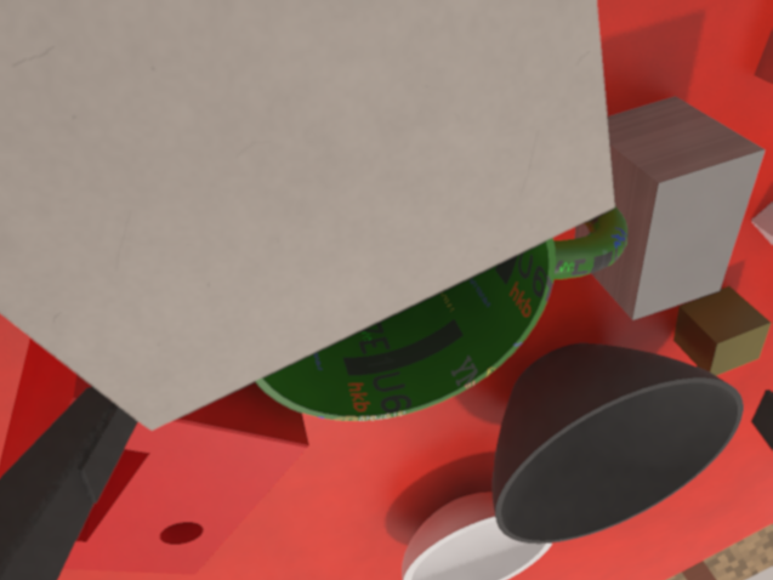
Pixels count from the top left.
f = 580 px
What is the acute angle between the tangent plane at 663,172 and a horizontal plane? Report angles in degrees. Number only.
90
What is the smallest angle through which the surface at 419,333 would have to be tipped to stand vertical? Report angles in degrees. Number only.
2
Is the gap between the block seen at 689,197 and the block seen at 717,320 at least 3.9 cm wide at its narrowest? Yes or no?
Yes
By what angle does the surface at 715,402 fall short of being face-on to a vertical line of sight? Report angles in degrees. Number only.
67
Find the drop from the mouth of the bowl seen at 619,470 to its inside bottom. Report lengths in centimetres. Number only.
4.7
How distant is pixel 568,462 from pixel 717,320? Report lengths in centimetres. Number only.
10.4
